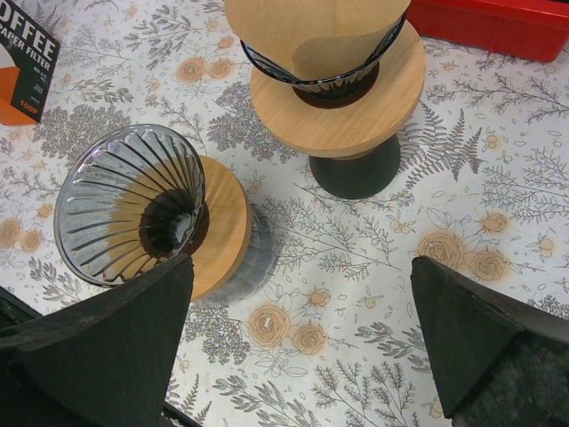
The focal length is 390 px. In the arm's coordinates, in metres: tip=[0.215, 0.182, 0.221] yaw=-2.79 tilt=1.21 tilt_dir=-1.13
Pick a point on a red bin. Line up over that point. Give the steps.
Red bin: pixel (509, 27)
Going straight down, the gripper lands at: (360, 311)
Offset right in the image ≈ 0.153 m
Offset up in the image ≈ 0.243 m
Image right, in the arm's axes = (cos(yaw), sin(yaw)) = (cos(-2.79), sin(-2.79)) = (-0.939, -0.344)
Image up, in the arm's axes = (-sin(yaw), cos(yaw)) = (0.344, -0.939)
Move = offset right * image right + offset up * image up = 0.153 * (-0.939, -0.344) + 0.243 * (0.344, -0.939) = (-0.060, -0.281) m
Goal = tip + move = (0.215, 0.182) + (-0.060, -0.281) = (0.155, -0.099) m
Distance to move = sqrt((-0.060)^2 + (-0.281)^2) = 0.287 m
Lined up before moving (within 0.02 m)? 0.287 >= 0.02, so no
